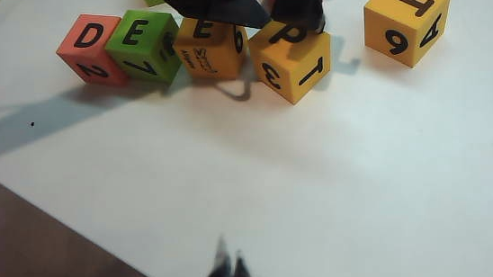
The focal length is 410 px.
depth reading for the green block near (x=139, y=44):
376 millimetres
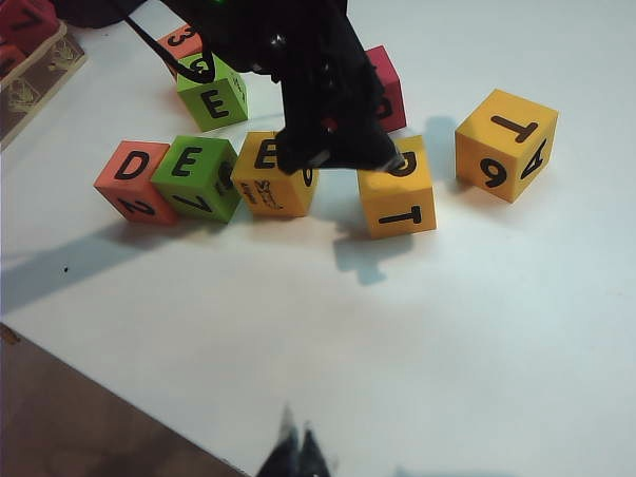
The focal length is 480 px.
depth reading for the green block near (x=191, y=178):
375 millimetres
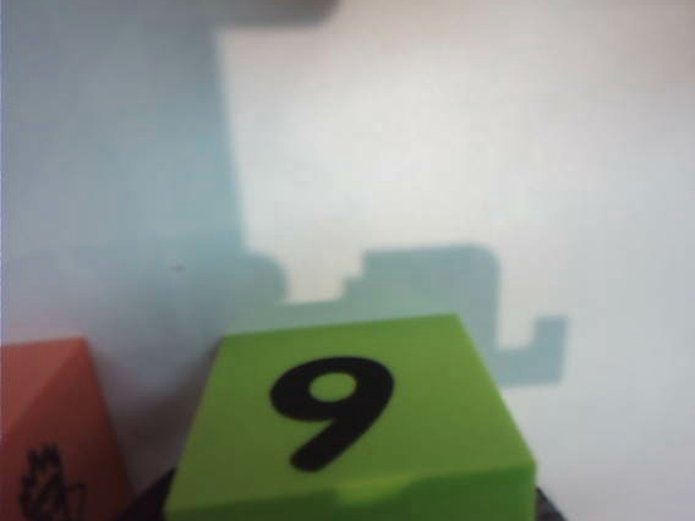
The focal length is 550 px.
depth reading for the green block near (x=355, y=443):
83 millimetres
